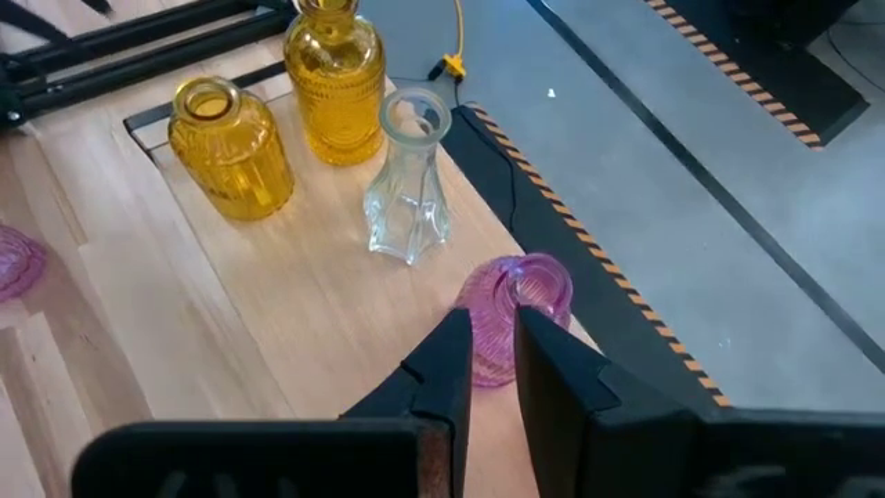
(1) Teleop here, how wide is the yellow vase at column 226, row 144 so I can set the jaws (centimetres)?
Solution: 5.9 centimetres.
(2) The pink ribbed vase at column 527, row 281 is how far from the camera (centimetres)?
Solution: 20.0 centimetres.
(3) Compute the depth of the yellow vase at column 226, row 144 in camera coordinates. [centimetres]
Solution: 25.5 centimetres.
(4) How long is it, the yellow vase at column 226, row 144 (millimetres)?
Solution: 96 millimetres.
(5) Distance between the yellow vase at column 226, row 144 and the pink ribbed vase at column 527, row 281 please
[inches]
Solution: 7.4 inches.
